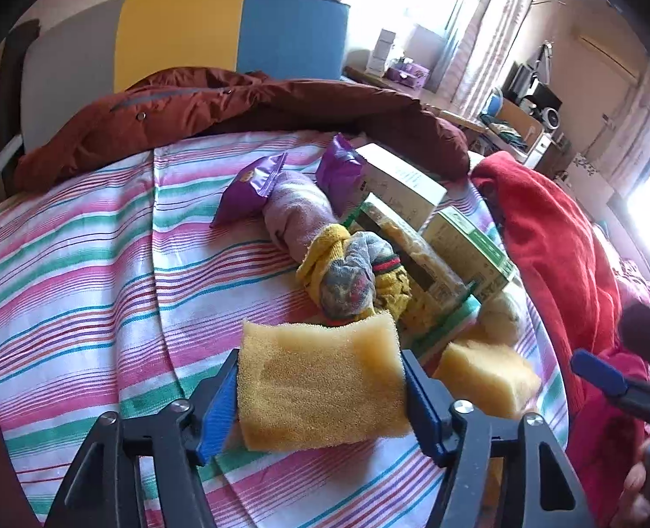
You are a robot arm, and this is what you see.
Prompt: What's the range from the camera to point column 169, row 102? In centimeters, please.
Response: 23.3 centimeters.

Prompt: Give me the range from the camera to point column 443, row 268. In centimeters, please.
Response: 16.2 centimeters.

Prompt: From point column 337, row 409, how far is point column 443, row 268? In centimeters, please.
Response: 11.4 centimeters.

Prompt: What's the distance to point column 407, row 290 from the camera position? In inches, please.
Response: 5.9 inches.

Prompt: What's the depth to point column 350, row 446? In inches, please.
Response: 4.8 inches.

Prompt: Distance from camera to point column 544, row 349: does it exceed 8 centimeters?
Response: Yes.

